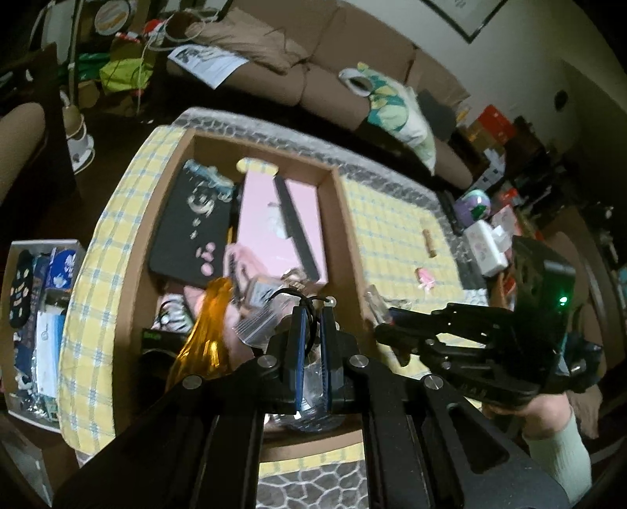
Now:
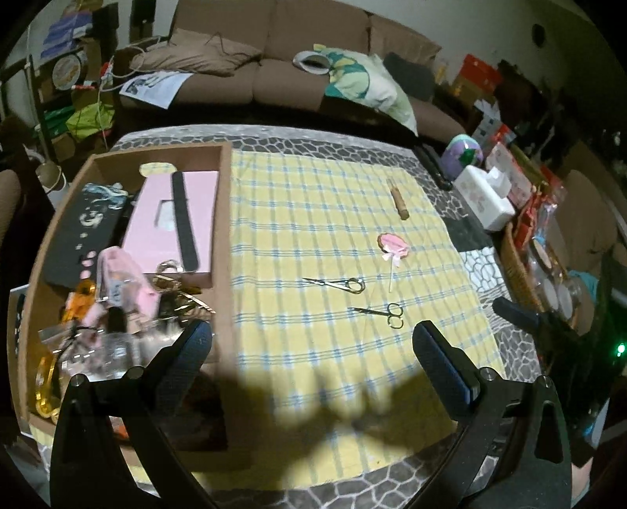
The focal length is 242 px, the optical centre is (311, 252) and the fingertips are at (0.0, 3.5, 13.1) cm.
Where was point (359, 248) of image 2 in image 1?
[404, 276]
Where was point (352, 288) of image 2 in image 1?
[401, 308]
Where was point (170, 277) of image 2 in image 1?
[294, 283]
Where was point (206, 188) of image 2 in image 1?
[309, 202]
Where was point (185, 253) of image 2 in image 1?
[305, 263]
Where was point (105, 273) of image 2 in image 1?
[238, 272]
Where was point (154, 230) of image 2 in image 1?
[269, 234]
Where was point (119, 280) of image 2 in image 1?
[268, 284]
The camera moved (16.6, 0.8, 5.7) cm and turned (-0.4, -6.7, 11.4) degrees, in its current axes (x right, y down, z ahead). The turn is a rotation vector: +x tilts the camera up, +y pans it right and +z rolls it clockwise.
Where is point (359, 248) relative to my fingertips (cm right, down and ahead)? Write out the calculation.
Match in image 1: (404, 276)
Lens distortion: too large to triangulate
Depth ≈ 36.3 cm
Right of the camera = (x - centre x) × depth / focal length = (359 - 311) × 36.3 / 242 = 7.2 cm
Down from the camera = (y - centre y) × depth / focal length = (248 - 252) × 36.3 / 242 = -0.6 cm
Offset = (right, down, depth) - fingertips = (7.2, -0.6, 36.3) - (0.0, 3.5, 13.1) = (7.2, -4.1, 23.2) cm
Would closing now pinch that exact spot? no
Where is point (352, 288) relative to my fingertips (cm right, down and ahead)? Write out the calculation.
Match in image 1: (401, 308)
Lens distortion: too large to triangulate
Depth ≈ 31.7 cm
Right of the camera ≈ 5.4 cm
Down from the camera ≈ 4.9 cm
Offset = (right, down, depth) - fingertips = (5.4, 4.9, 31.7) - (0.0, 3.5, 13.1) = (5.4, 1.4, 18.6) cm
Would closing now pinch that exact spot? no
